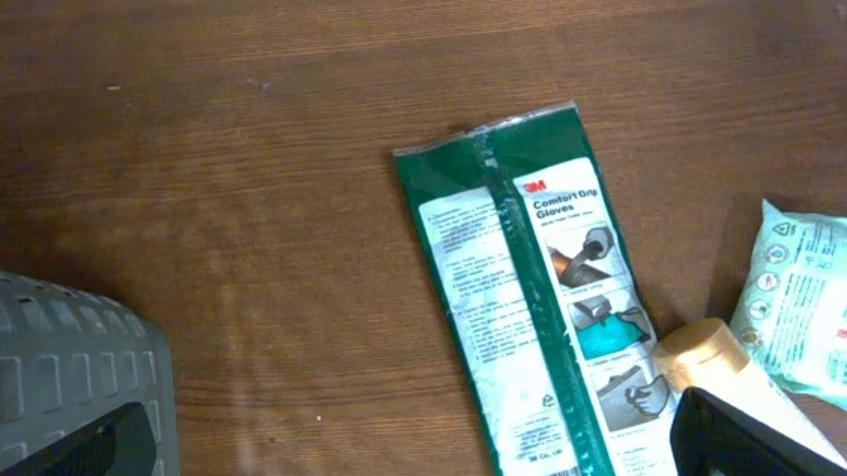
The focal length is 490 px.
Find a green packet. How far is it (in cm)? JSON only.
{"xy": [521, 239], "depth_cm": 33.6}
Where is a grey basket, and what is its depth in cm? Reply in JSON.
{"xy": [41, 353], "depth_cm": 21.5}
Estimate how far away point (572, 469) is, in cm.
31.5
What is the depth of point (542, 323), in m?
0.33
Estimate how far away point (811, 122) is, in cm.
35.0
